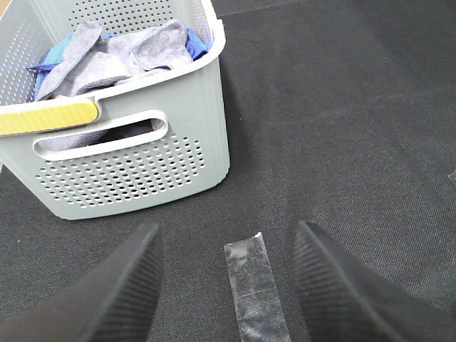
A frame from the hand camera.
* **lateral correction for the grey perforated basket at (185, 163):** Left.
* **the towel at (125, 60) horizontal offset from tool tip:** Left by 141mm.
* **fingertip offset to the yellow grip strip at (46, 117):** Left by 139mm, up by 2mm and forward by 171mm.
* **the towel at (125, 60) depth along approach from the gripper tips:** 426mm.
